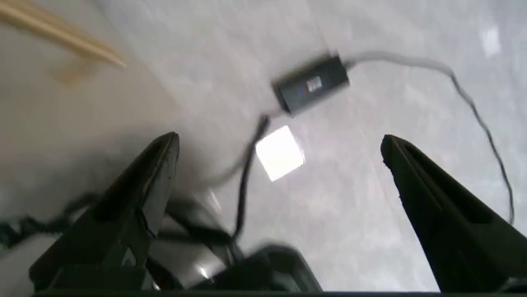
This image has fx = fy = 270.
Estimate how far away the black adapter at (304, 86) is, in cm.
82.8
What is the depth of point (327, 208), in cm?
96.0
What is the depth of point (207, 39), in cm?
71.6
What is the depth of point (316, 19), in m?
0.782
